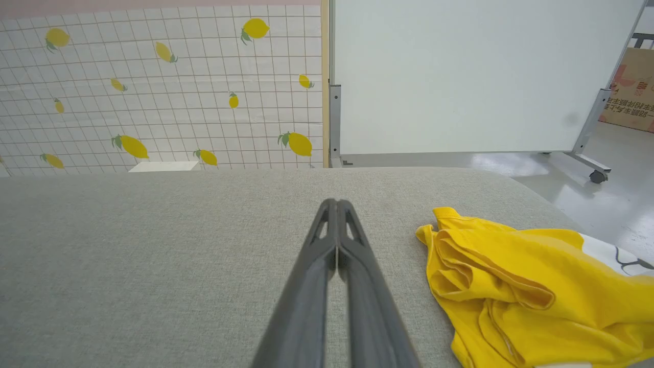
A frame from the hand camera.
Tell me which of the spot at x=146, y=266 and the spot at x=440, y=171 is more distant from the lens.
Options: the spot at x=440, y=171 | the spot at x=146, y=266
the spot at x=440, y=171
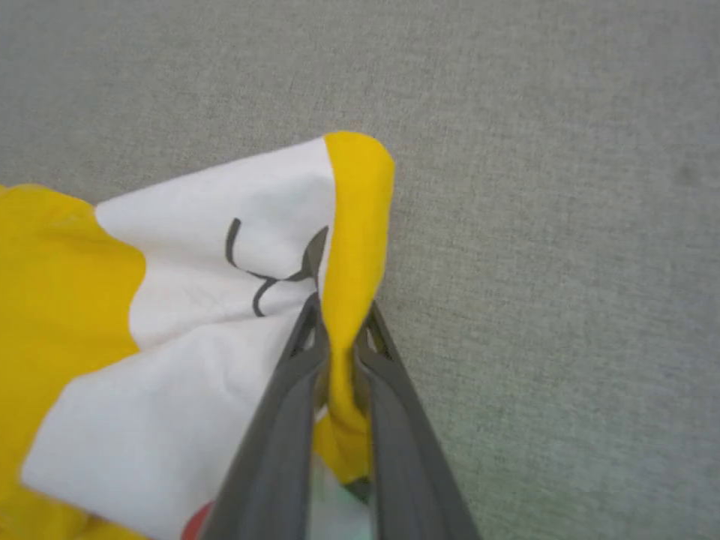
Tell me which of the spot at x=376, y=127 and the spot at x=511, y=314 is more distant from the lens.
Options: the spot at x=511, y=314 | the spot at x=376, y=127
the spot at x=376, y=127
